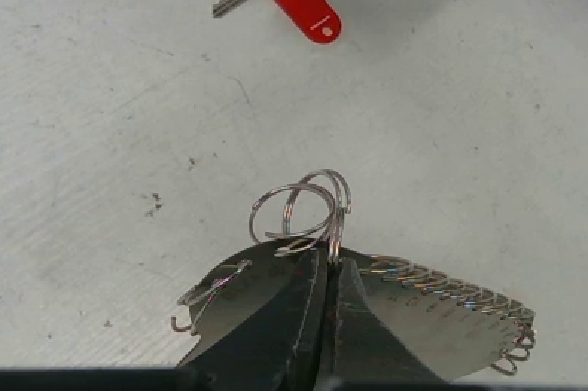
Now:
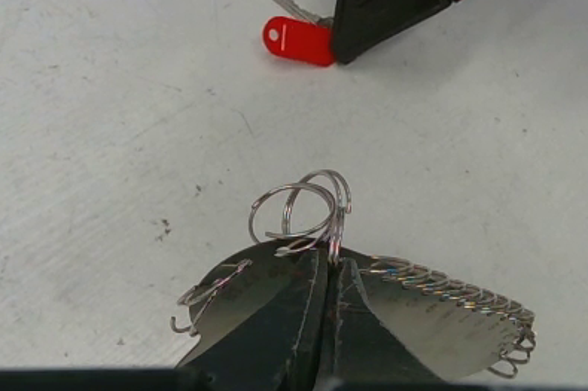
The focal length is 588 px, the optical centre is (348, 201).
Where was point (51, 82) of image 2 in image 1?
[33, 43]
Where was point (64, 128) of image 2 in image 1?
[48, 93]
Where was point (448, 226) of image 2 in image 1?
[456, 206]
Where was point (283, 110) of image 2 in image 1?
[283, 79]
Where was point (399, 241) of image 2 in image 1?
[404, 221]
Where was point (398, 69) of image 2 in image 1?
[405, 37]
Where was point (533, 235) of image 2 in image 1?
[544, 217]
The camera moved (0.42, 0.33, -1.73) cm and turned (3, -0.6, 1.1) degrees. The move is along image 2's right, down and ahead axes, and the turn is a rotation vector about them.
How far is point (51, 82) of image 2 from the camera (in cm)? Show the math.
Match in image 1: (33, 43)
Lens distortion: small
Corrected for the turn = (33, 43) rotated by (-3, 0.6, -1.1) degrees = (42, 82)
Disparity in x = 42 - 51 = -9 px, too small to triangulate
Depth ~ 30.2 cm
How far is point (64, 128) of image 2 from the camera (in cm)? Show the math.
Match in image 1: (48, 93)
Lens distortion: small
Corrected for the turn = (48, 93) rotated by (-3, 0.6, -1.1) degrees = (56, 131)
Disparity in x = 56 - 64 = -8 px, too small to triangulate
Depth ~ 29.5 cm
